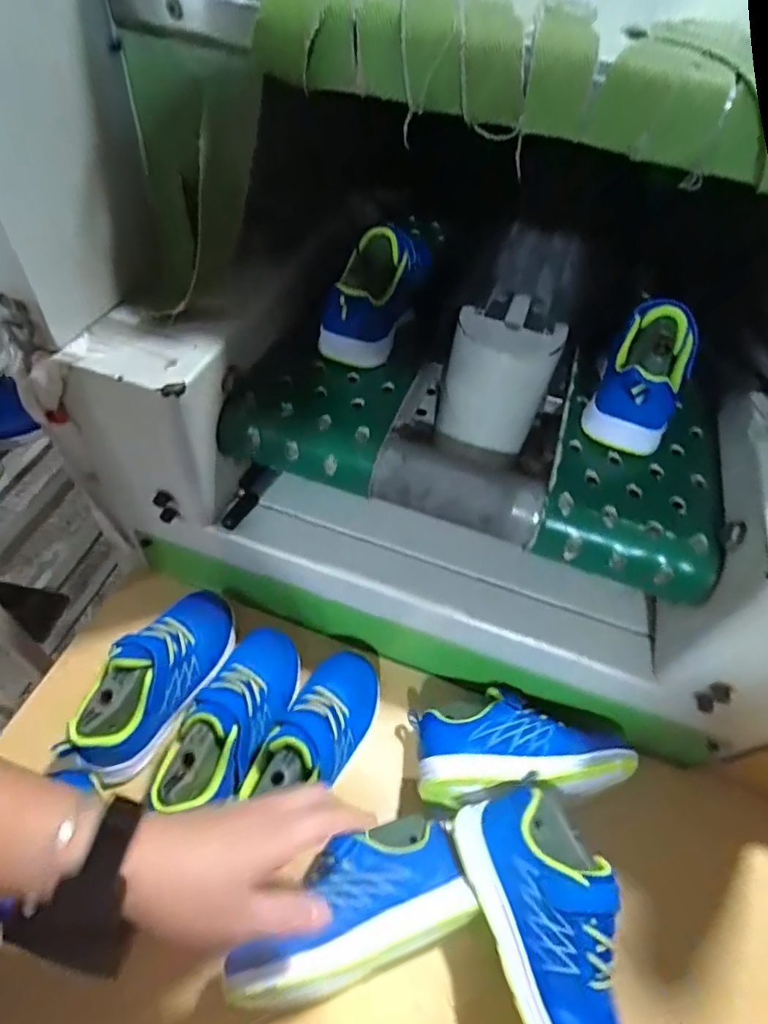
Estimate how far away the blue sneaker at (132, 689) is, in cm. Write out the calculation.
Opposite edges: (213, 593), (77, 771)
True size across the view: about 21.0 cm
Size in pixels = sqrt((213 - 77)^2 + (771 - 593)^2) = 224 px
Focal length: about 550 px
Depth = focal length * true size / size in pixels = 550 * 21.0 / 224 = 51.6 cm
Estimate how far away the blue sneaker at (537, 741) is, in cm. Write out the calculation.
Opposite edges: (418, 777), (638, 755)
True size across the view: about 20.6 cm
Size in pixels = sqrt((638 - 418)^2 + (777 - 755)^2) = 221 px
Depth = focal length * true size / size in pixels = 550 * 20.6 / 221 = 51.3 cm
